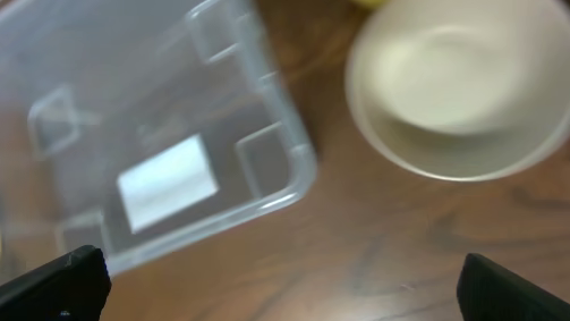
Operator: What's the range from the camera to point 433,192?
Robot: 34.6 centimetres
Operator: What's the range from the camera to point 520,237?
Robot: 32.3 centimetres
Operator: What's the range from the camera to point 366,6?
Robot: 37.1 centimetres
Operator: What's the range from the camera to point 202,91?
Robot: 42.0 centimetres
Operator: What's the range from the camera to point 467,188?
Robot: 33.7 centimetres
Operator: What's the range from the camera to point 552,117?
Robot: 28.3 centimetres
